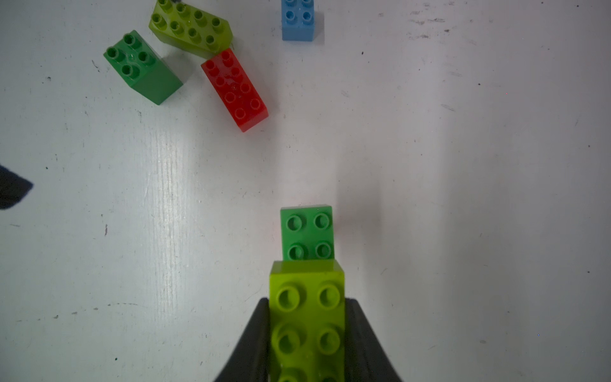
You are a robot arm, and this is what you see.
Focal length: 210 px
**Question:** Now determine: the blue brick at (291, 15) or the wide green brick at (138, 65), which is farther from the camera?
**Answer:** That's the blue brick.

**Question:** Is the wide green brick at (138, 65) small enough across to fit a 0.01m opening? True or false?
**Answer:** false

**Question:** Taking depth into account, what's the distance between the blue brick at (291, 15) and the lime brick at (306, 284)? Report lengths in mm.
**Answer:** approx 228mm

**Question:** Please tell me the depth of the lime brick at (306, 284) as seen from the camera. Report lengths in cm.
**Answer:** Around 8.3cm.

